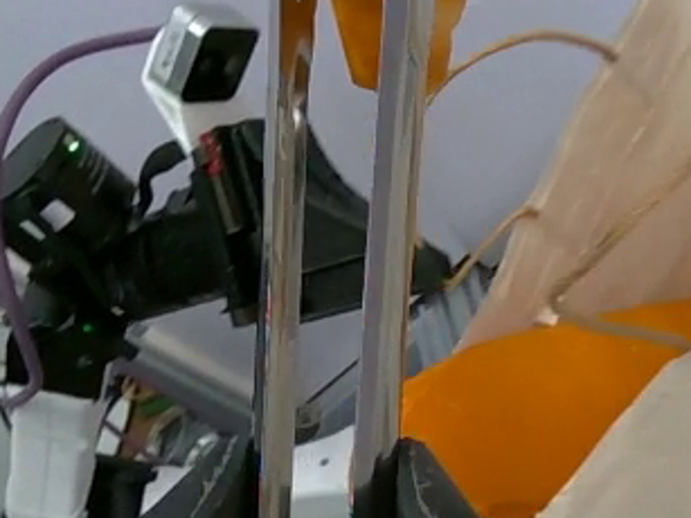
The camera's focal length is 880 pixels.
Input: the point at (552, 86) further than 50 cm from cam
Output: Yes
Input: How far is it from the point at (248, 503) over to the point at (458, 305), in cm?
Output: About 80.5 cm.
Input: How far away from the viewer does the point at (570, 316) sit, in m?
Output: The depth is 0.389 m.
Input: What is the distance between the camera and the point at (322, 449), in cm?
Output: Estimated at 65.4 cm.
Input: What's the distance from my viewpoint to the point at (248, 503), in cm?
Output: Estimated at 12.4 cm.
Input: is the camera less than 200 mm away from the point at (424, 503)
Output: Yes
